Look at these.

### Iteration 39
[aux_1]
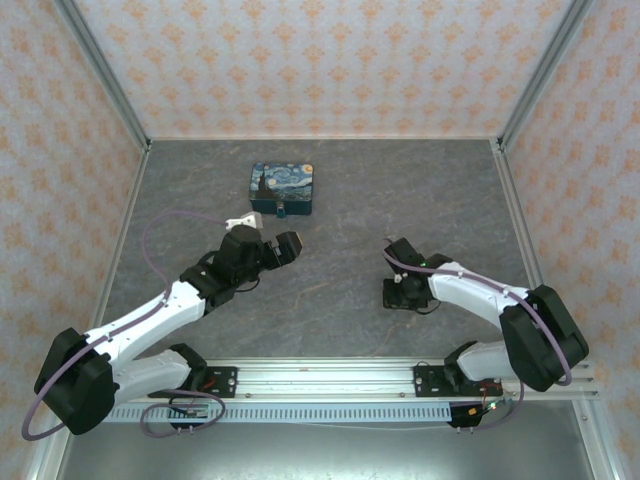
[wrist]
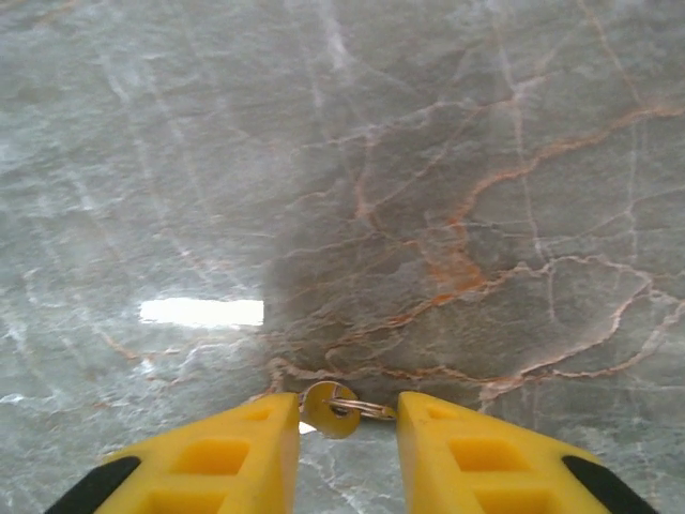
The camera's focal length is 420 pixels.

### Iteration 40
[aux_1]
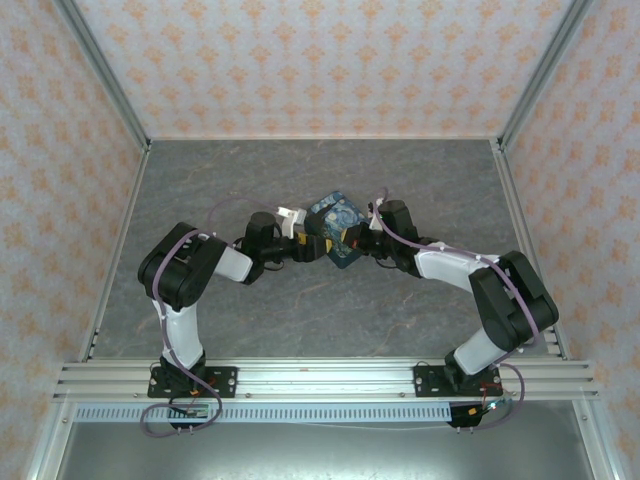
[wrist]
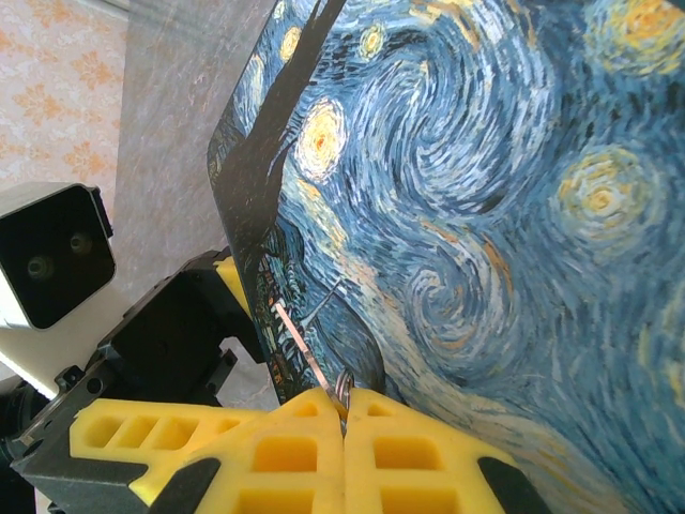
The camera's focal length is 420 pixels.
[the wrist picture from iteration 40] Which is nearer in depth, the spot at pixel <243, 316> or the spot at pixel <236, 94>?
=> Closer: the spot at pixel <236, 94>
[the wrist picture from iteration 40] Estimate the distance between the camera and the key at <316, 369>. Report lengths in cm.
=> Close to 11.3 centimeters.
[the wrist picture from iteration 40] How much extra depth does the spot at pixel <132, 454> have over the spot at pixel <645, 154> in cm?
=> The gap is 4.9 centimeters.
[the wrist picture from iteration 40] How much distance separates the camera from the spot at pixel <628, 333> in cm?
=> It's roughly 6.0 centimeters from the lens.
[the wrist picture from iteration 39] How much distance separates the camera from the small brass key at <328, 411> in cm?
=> Close to 9.8 centimeters.
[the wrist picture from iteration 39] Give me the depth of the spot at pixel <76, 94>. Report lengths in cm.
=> 8.5 centimeters.
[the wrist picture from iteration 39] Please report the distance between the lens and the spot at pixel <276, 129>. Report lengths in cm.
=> The camera is 8.2 centimeters from the spot at pixel <276, 129>.
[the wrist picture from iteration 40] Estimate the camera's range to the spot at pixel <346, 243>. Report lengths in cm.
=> The spot at pixel <346, 243> sits about 10.9 centimeters away.
